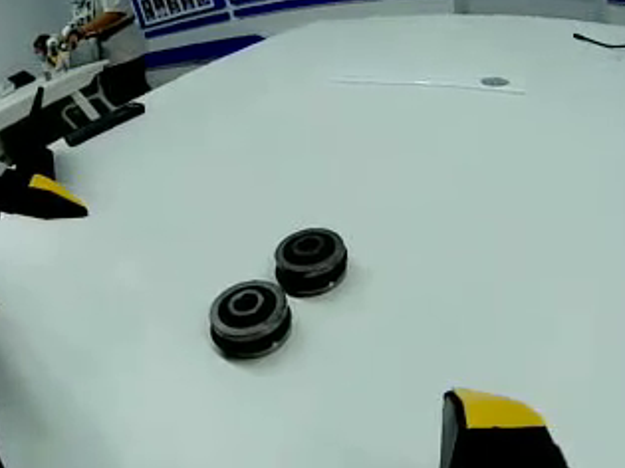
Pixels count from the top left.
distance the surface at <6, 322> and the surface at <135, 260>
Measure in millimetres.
118 millimetres or so.

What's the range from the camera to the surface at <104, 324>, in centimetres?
Looks like 24.5 centimetres.

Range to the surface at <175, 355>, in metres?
Its depth is about 0.218 metres.

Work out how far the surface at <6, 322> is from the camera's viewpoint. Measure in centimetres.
Roughly 25.5 centimetres from the viewpoint.

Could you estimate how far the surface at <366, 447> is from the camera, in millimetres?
It's 161 millimetres away.

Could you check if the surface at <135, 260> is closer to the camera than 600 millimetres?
Yes

